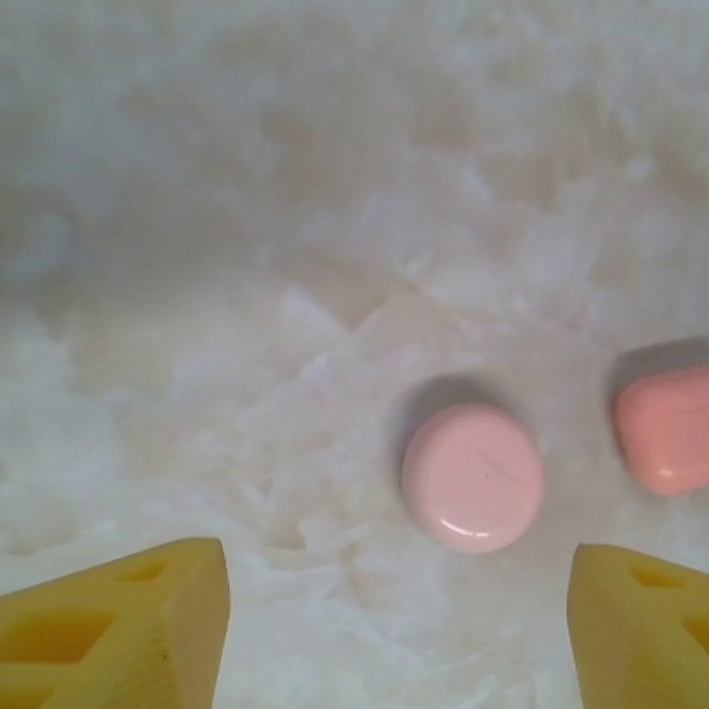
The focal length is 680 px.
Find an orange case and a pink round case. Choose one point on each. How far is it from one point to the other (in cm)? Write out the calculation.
Orange case: pixel (689, 427), depth ≈ 24.8 cm
Pink round case: pixel (471, 476), depth ≈ 22.0 cm
Offset in the image plane ≈ 8.5 cm
Depth offset = 24.8 − 22.0 = 2.8 cm
Total distance = √(offset in the image plane² + depth offset²) = √(8.5² + 2.8²) = 8.9 cm
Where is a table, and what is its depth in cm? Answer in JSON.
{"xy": [201, 170], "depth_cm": 23.6}
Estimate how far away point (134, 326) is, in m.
0.218
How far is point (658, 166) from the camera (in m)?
0.296
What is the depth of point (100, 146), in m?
0.227
